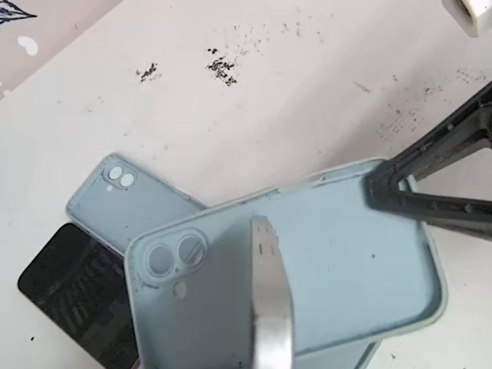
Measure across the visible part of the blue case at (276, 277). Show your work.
Real size ≈ 14.9 cm
Opposite edges: (134, 322), (426, 232)
Size in the image = √((426 - 134)² + (322 - 232)²) = 306 px
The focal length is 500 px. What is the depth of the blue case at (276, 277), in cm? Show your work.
Depth = focal length × real size / size in the image = 500 × 14.9 / 306 = 24.3 cm
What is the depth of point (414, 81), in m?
0.493
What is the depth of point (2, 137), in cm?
57.8
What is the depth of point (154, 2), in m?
0.661
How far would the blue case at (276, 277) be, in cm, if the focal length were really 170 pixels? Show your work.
Depth = focal length × real size / size in the image = 170 × 14.9 / 306 = 8.3 cm
